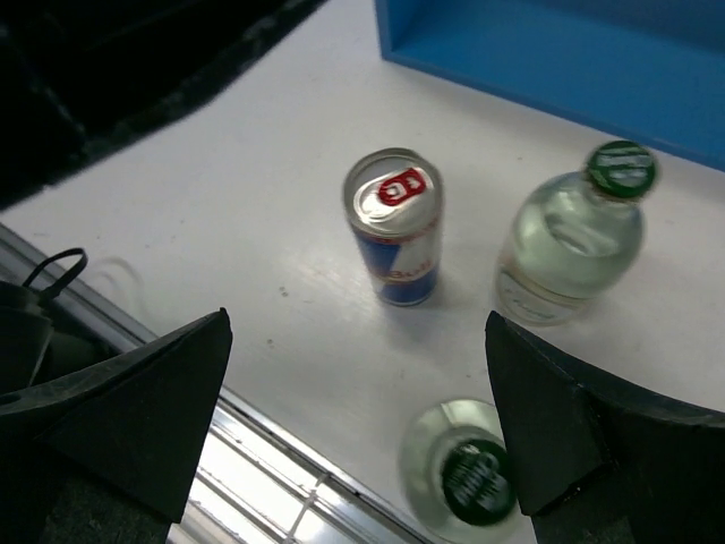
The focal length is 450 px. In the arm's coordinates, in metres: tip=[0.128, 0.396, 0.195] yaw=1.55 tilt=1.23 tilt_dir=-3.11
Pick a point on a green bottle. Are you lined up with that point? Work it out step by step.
Green bottle: at (578, 231)
Going straight down, the gripper lands at: (405, 383)
Offset right in the image ≈ 0.093 m
Offset up in the image ≈ 0.053 m
Image right, in the arm's axes = (cos(yaw), sin(yaw)) = (cos(1.55), sin(1.55)) = (0.021, 1.000)
Image up, in the arm's axes = (-sin(yaw), cos(yaw)) = (-1.000, 0.021)
Move = offset right × image right + offset up × image up = 0.093 × (0.021, 1.000) + 0.053 × (-1.000, 0.021) = (-0.051, 0.094) m
Goal = tip + move = (0.128, 0.396) + (-0.051, 0.094) = (0.077, 0.490) m
Distance to move = √((-0.051)² + 0.094²) = 0.107 m
Lined up (within 0.02 m)? 0.107 ≥ 0.02, so no
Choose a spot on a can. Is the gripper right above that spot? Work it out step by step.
Can: at (393, 187)
Going straight down, the gripper lands at: (405, 383)
Offset right in the image ≈ 0.008 m (measured parallel to the ground, though from here the point appears left of the landing spot)
Offset up in the image ≈ 0.082 m
Image right, in the arm's axes = (cos(yaw), sin(yaw)) = (cos(1.55), sin(1.55)) = (0.021, 1.000)
Image up, in the arm's axes = (-sin(yaw), cos(yaw)) = (-1.000, 0.021)
Move = offset right × image right + offset up × image up = 0.008 × (0.021, 1.000) + 0.082 × (-1.000, 0.021) = (-0.082, 0.010) m
Goal = tip + move = (0.128, 0.396) + (-0.082, 0.010) = (0.046, 0.406) m
Distance to move = √((-0.082)² + 0.010²) = 0.083 m
Lined up (within 0.02 m)? 0.083 ≥ 0.02, so no
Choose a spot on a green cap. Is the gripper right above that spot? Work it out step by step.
Green cap: at (620, 167)
Going straight down, the gripper lands at: (405, 383)
Offset right in the image ≈ 0.103 m
Offset up in the image ≈ 0.065 m
Image right, in the arm's axes = (cos(yaw), sin(yaw)) = (cos(1.55), sin(1.55)) = (0.021, 1.000)
Image up, in the arm's axes = (-sin(yaw), cos(yaw)) = (-1.000, 0.021)
Move = offset right × image right + offset up × image up = 0.103 × (0.021, 1.000) + 0.065 × (-1.000, 0.021) = (-0.063, 0.104) m
Goal = tip + move = (0.128, 0.396) + (-0.063, 0.104) = (0.065, 0.500) m
Distance to move = √((-0.063)² + 0.104²) = 0.122 m
Lined up (within 0.02 m)? 0.122 ≥ 0.02, so no
